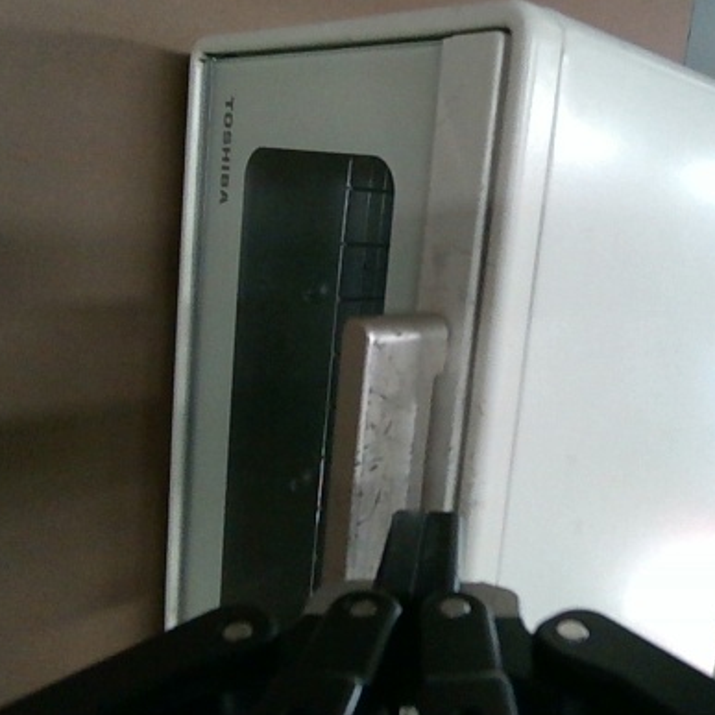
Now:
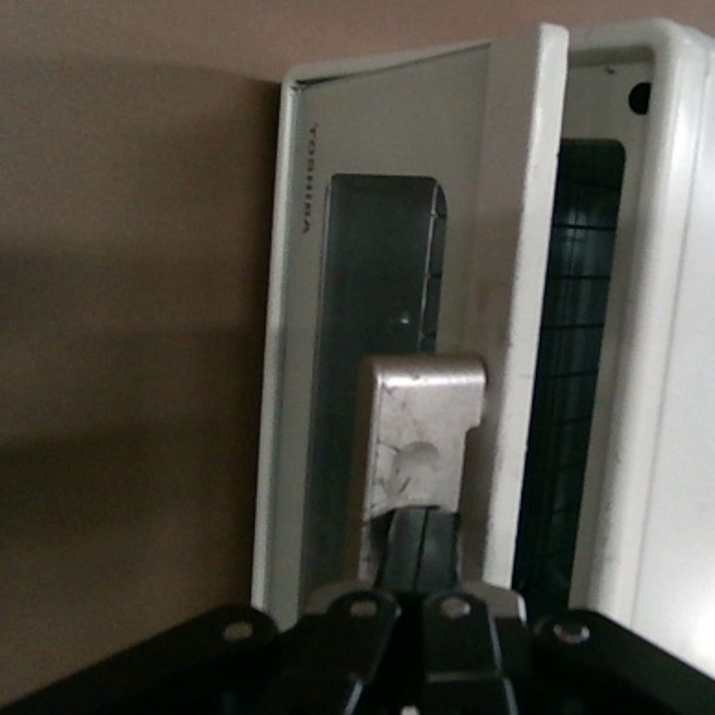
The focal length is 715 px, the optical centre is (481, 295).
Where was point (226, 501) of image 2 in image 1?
[141, 468]
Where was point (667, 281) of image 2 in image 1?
[527, 248]
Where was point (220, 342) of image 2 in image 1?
[132, 312]
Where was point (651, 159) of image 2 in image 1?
[506, 134]
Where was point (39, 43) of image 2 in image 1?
out of view
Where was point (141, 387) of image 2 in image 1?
[50, 354]
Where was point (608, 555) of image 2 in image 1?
[473, 503]
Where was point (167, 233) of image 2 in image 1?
[74, 203]
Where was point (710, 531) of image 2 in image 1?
[582, 484]
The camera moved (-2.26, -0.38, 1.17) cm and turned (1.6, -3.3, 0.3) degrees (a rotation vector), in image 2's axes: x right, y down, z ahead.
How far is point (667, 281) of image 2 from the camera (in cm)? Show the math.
Same point in image 1: (527, 248)
Lens distortion: small
With the camera's turn undone = (527, 248) rotated by (-1.6, 3.3, -0.3) degrees = (568, 267)
Shift in x = 568 − 667 = -99 px
Pixels from centre = 568 − 481 = 87 px
Depth = (focal length × move right − pixels from centre × move ahead) / shift = (715 × (-2.26) − 87 × 1.17) / (-99) = (-1615.9 − 101.79) / (-99) = -1717.69 / (-99) = 17.4 cm
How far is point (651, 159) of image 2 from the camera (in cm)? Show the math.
Same point in image 1: (506, 134)
Lens distortion: small
With the camera's turn undone = (506, 134) rotated by (-1.6, 3.3, -0.3) degrees = (546, 154)
Shift in x = 546 − 651 = -105 px
Pixels from centre = 546 − 481 = 65 px
Depth = (focal length × move right − pixels from centre × move ahead) / shift = (715 × (-2.26) − 65 × 1.17) / (-105) = (-1615.9 − 76.05) / (-105) = -1691.95 / (-105) = 16.1 cm
